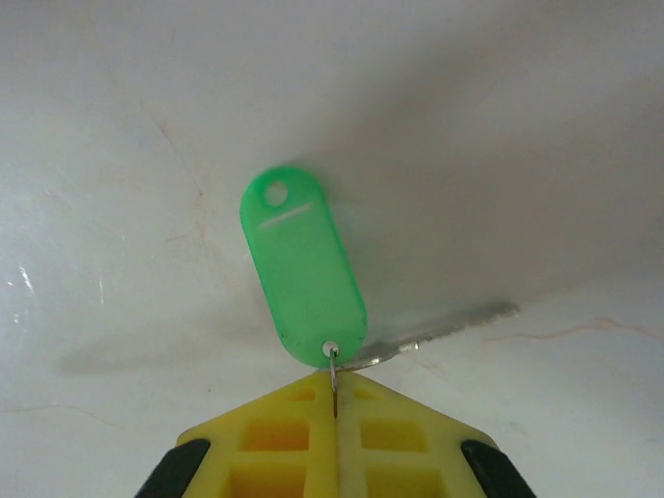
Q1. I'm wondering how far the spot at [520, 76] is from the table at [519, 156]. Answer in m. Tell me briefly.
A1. Taking depth into account, the table at [519, 156] and the spot at [520, 76] are 0.017 m apart.

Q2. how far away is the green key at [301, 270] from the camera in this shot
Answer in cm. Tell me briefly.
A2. Looking through the camera, the green key at [301, 270] is about 9.7 cm away.

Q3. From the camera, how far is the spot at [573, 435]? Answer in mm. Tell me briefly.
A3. The range from the camera to the spot at [573, 435] is 117 mm.

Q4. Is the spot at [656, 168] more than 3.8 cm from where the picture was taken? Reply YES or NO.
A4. YES

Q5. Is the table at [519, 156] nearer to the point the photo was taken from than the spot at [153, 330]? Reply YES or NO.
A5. YES

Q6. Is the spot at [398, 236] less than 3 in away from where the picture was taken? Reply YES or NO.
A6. NO

